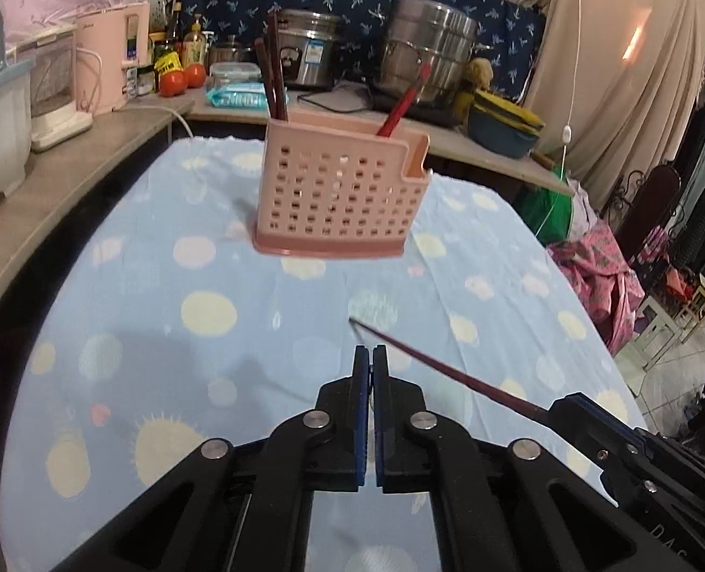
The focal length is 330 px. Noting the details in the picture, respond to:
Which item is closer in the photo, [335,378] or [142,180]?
[335,378]

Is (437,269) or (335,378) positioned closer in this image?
(335,378)

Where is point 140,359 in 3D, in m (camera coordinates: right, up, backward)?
(-0.176, -0.063, -0.228)

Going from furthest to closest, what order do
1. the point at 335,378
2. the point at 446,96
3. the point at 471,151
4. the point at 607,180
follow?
the point at 607,180 → the point at 446,96 → the point at 471,151 → the point at 335,378

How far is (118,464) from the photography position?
165mm

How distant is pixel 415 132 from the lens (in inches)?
13.95

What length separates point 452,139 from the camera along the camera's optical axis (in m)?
0.810

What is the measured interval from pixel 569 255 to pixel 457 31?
0.808 meters

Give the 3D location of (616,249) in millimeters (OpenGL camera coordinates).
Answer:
(953, 120, -911)

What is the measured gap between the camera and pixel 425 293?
364 mm

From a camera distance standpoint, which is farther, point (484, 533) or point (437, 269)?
point (437, 269)

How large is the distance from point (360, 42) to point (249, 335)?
46.85 inches

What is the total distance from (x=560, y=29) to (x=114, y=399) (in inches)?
59.41

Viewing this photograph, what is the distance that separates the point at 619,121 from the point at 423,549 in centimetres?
152.8

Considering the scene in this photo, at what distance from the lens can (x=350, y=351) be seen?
0.288m

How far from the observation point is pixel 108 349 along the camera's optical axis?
223 millimetres

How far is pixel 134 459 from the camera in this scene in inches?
6.81

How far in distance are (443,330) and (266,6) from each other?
1257 millimetres

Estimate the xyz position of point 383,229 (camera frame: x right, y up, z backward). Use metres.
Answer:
(0.036, 0.065, -0.376)

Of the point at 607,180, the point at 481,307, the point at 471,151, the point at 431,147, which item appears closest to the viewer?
the point at 481,307

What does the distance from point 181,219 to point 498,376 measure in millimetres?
396

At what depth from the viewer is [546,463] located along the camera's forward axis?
0.054 m

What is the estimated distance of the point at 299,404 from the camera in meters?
0.243
